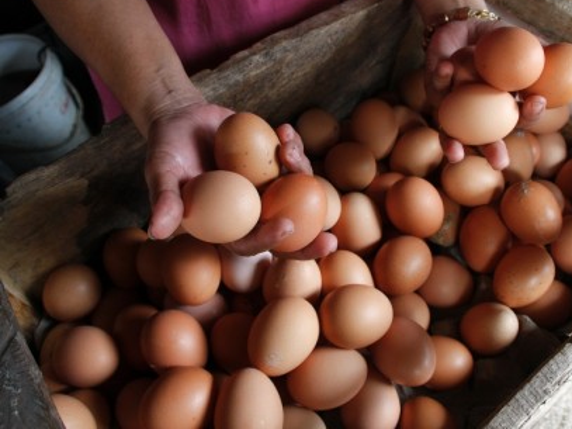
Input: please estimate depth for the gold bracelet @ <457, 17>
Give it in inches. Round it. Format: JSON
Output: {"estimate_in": 27}
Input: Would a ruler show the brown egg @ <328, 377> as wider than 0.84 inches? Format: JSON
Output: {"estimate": true}
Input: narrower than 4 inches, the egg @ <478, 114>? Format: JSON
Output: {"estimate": true}
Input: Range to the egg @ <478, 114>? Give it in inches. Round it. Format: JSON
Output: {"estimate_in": 25}
